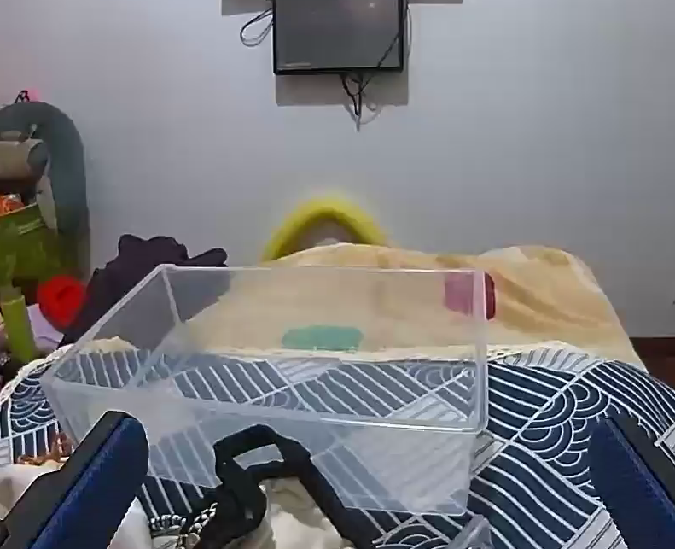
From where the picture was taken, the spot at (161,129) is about 6 ft away.
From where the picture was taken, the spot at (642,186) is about 5 ft away.
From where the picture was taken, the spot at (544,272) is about 3 ft away.
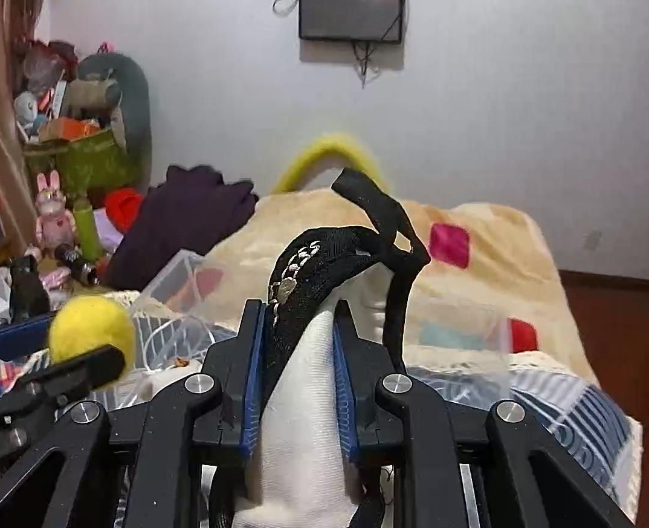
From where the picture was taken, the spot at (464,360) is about 1 ft away.
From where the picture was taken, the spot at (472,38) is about 4 ft away.
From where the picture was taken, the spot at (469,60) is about 4 ft away.
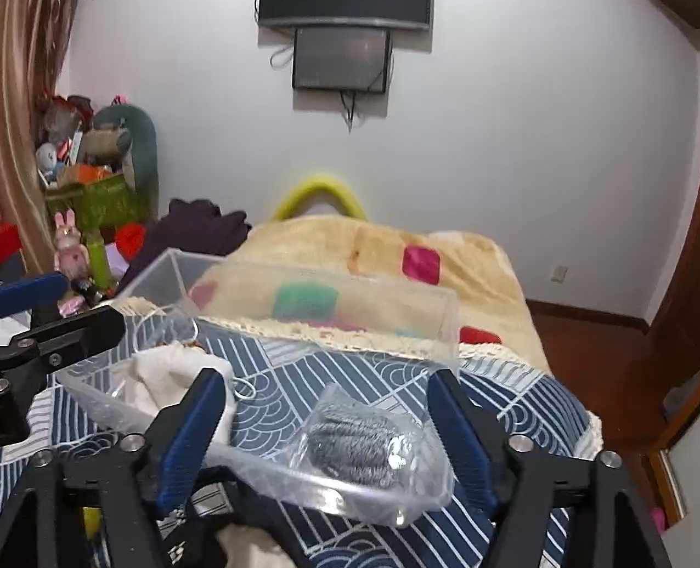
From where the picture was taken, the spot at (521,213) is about 5 ft away.
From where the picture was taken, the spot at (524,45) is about 3 ft away.
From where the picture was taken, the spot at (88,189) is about 4 ft away.
